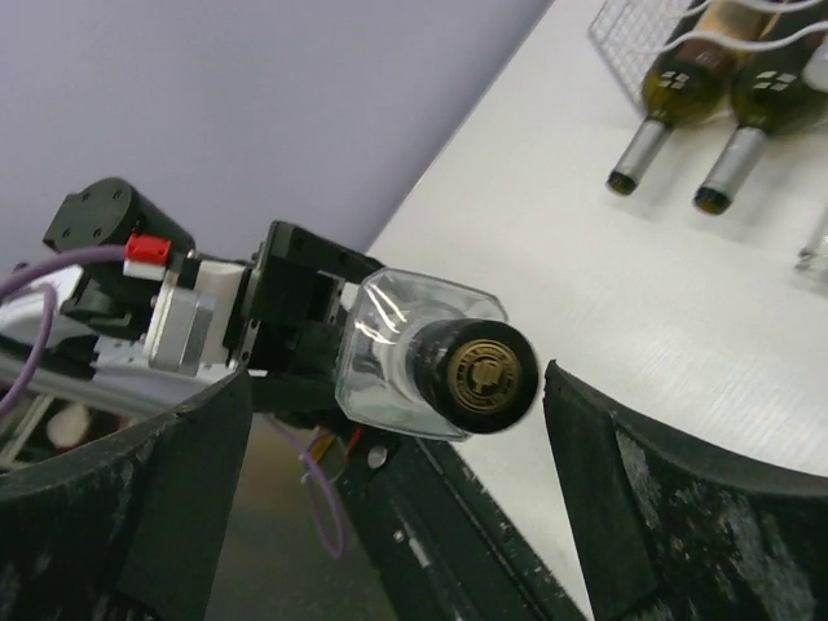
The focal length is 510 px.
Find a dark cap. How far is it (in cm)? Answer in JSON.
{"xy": [472, 368], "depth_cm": 12.4}
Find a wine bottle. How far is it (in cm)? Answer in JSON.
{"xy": [771, 100], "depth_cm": 40.5}
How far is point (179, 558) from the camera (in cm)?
10.2
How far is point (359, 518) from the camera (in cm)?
60.4
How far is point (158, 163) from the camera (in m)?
0.71
